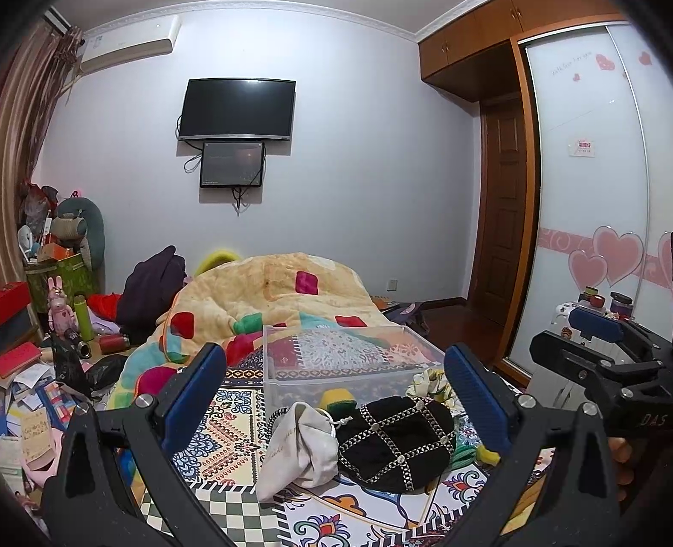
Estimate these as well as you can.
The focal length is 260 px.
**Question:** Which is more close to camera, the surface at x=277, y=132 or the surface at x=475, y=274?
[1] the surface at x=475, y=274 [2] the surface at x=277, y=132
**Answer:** 2

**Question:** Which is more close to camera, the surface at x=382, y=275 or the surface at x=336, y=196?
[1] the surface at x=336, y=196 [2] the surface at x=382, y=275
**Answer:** 1

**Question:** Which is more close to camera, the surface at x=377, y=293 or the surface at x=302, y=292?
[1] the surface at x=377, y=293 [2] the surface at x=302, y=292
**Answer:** 2

